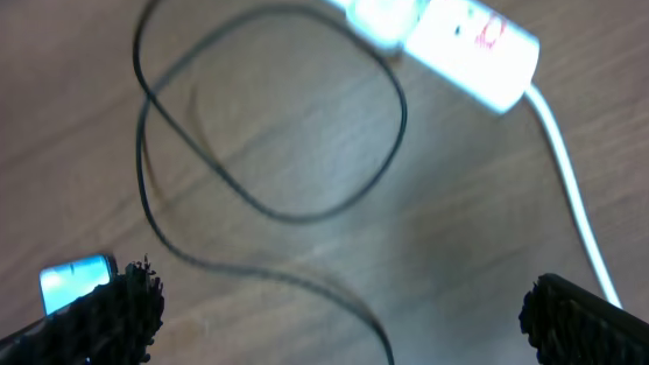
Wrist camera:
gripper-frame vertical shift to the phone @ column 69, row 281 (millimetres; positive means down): 185
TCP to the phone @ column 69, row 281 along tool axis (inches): 7.8
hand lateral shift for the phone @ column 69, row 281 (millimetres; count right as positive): -268
